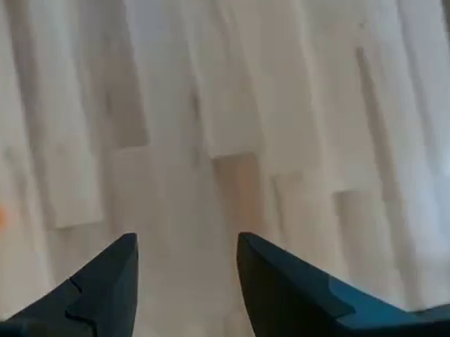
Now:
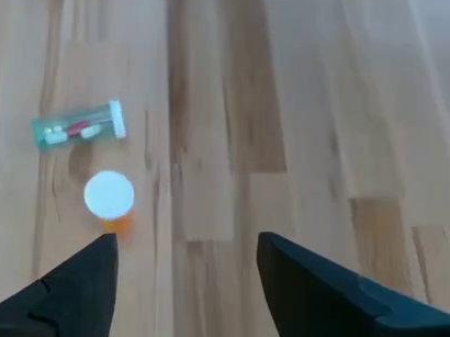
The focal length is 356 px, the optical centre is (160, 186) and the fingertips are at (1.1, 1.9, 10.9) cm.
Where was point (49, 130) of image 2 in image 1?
out of view
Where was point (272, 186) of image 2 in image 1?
[135, 160]
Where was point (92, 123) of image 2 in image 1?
out of view
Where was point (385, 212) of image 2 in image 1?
[246, 167]
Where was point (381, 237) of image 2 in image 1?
[242, 191]
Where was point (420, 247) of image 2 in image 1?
[278, 194]
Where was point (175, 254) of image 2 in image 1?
[48, 242]
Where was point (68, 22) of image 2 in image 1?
out of view
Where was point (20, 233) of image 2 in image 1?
out of view
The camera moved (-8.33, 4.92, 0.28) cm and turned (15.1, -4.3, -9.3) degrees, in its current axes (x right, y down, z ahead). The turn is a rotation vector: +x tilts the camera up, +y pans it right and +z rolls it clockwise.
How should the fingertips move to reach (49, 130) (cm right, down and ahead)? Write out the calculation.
Same point in image 1: out of view, so can't triangulate
Estimated depth ~ 25.6 cm
Right of the camera = (x - centre x) * depth / focal length = (49 - 160) * 25.6 / 356 = -8.0 cm
Down from the camera = (y - centre y) * depth / focal length = (130 - 186) * 25.6 / 356 = -4.0 cm
Offset = (right, down, depth) - fingertips = (-8.0, -4.0, 25.6) - (1.1, 1.9, 10.9) = (-9.1, -5.9, 14.7) cm
Would the fingertips close on that exact spot? no
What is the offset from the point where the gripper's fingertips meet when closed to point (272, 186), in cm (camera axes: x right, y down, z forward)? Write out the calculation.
Same point in image 1: (135, 160)
Lens distortion: small
Corrected for the turn = (135, 160) rotated by (-15.1, 4.3, 9.3) degrees = (159, 253)
Disparity in x = 159 - 272 = -113 px
Pixels from centre = 159 - 160 = -1 px
Depth = (focal length * move right - pixels from centre * move ahead) / disparity = (356 * (-8.33) - (-1) * 0.28) / (-113) = (-2965.48 - (-0.28)) / (-113) = -2965.2 / (-113) = 26.2 cm
Right of the camera = (x - centre x) * depth / focal length = (272 - 160) * 26.2 / 356 = 8.2 cm
Down from the camera = (y - centre y) * depth / focal length = (186 - 186) * 26.2 / 356 = 0.0 cm
Offset = (right, down, depth) - fingertips = (8.2, 0.0, 26.2) - (1.1, 1.9, 10.9) = (7.1, -1.9, 15.3) cm
Would the fingertips close on that exact spot? no
